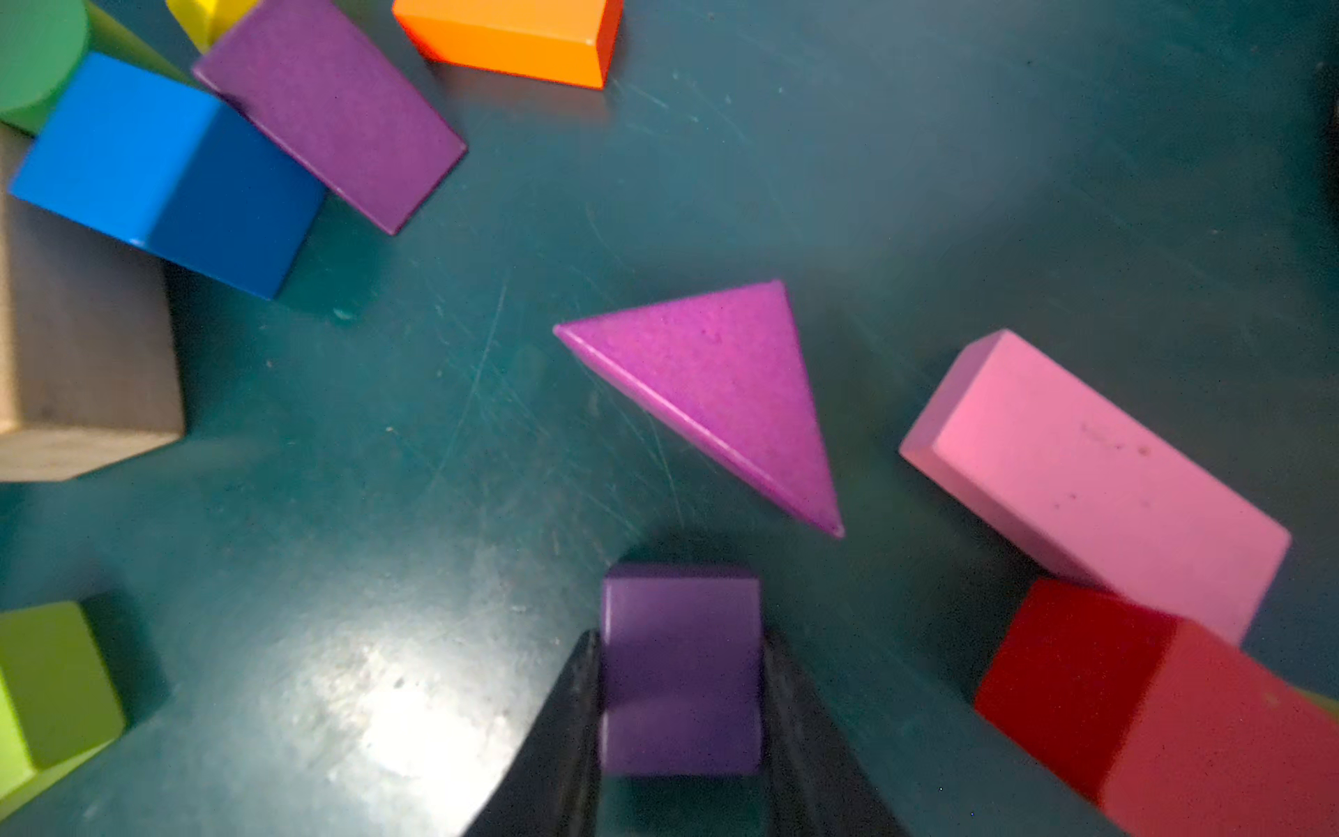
Q1. If a person described the small purple cube at 681,629 as being to the left of the red block at 1132,702 here, did they get it right?
A1. yes

Q2. Suppose something hits the red block at 1132,702 on the side next to the small purple cube at 681,629. Does the red block at 1132,702 move left or right in the image?
A2. right

Q3. If the pink block at 1067,475 were nudged toward the picture's centre line, which way would it travel, left or right?
A3. left

